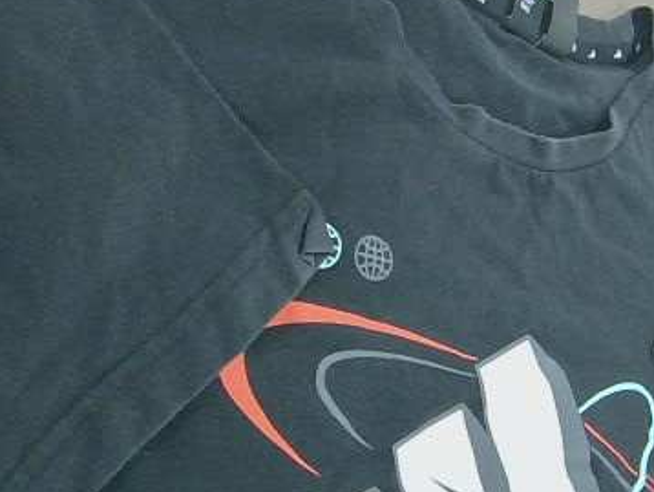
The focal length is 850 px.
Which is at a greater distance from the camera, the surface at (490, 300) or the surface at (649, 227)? the surface at (649, 227)
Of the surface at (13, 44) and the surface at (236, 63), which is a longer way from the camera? the surface at (236, 63)
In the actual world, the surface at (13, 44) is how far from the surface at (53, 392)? about 107 mm
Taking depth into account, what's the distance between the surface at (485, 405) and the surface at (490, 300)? about 43 mm
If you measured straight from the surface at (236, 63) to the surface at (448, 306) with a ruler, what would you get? about 125 mm
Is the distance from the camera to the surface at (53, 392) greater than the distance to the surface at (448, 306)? no
